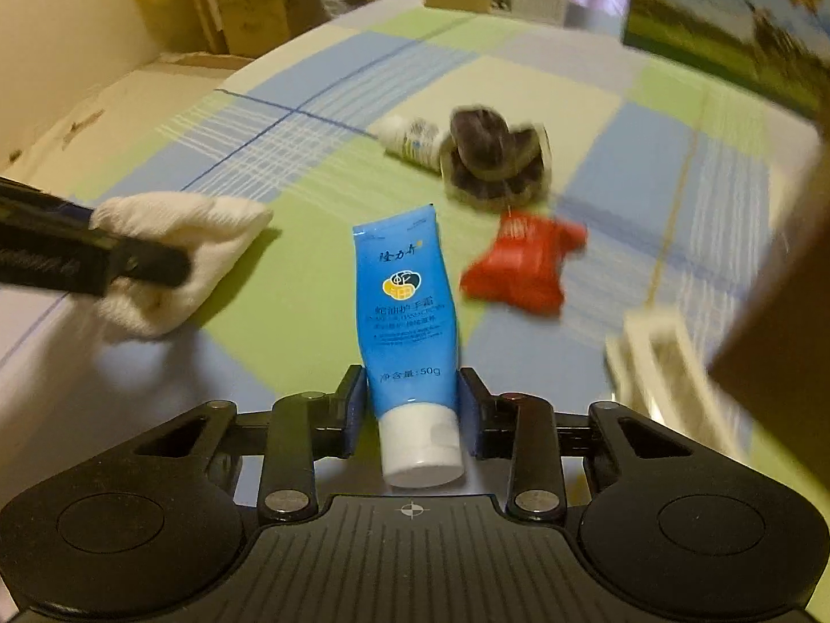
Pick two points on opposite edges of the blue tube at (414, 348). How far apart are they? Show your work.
True size ≈ 3.3 cm
Opposite edges: (361, 358), (459, 340)
Apparent size = √((459 - 361)² + (358 - 340)²) = 100 px
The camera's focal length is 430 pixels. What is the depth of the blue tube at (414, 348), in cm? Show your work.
Distance = focal length · true size / apparent size = 430 · 3.3 / 100 = 14.2 cm
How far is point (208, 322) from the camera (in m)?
0.19
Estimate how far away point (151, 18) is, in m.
1.12
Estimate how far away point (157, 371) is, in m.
0.17
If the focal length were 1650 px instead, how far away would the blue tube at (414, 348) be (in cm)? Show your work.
Distance = focal length · true size / apparent size = 1650 · 3.3 / 100 = 54.5 cm
